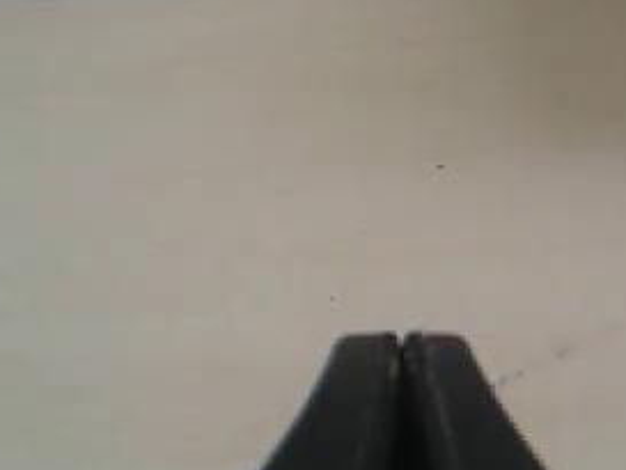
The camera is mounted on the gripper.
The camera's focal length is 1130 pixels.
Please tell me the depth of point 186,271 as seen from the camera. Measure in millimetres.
Somewhere near 466 mm.

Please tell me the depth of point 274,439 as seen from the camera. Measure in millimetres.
Roughly 384 mm from the viewpoint.

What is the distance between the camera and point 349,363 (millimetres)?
Looks like 109 mm.

